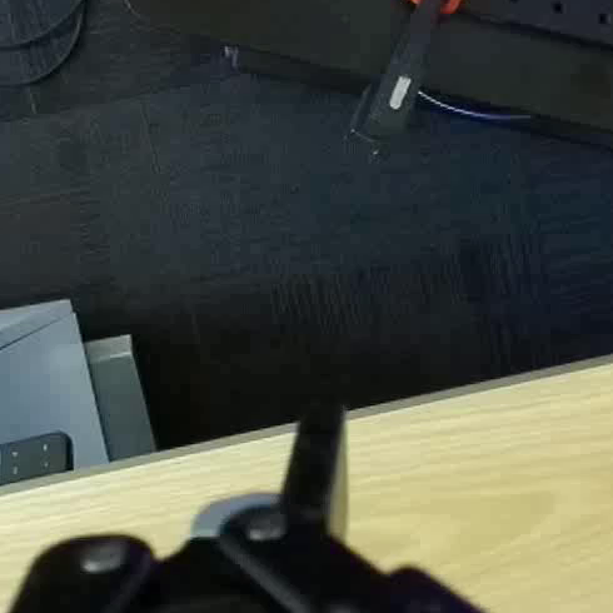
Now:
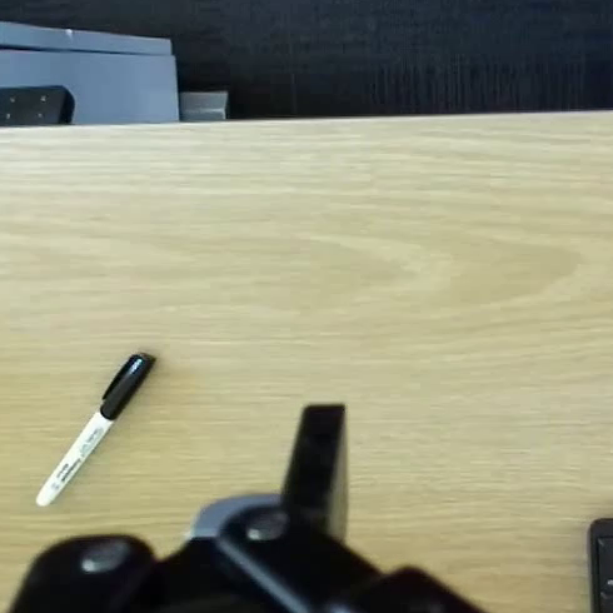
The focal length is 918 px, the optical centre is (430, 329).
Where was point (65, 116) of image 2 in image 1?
[69, 459]
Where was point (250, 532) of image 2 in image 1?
on the gripper
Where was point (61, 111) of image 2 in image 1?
[66, 456]
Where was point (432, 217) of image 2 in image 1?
[427, 489]
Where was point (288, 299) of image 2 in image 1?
hidden
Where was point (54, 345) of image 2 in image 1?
out of view
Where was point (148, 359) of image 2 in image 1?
out of view
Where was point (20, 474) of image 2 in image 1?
out of view
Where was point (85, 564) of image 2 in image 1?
on the gripper
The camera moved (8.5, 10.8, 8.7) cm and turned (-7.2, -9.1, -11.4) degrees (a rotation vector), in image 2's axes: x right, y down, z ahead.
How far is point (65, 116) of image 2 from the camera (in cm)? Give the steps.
Match in image 1: (69, 459)
Lens distortion: small
Without the rotation = (69, 459) rotated by (7.2, 9.1, 11.4) degrees = (223, 284)
Disparity in y = 284 − 116 = 168 px
Pixels from centre = 284 − 329 = -45 px
Depth = (focal length × move down − pixels from centre × move ahead) ÷ disparity = (918 × 10.8 − (-45) × 8.7) ÷ 168 = (9914.4 − (-391.5)) ÷ 168 = 10305.9 ÷ 168 = 61.3 cm
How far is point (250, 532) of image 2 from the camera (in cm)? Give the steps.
Match in image 1: it moves with the camera, so can't triangulate
Depth ≈ 11.3 cm
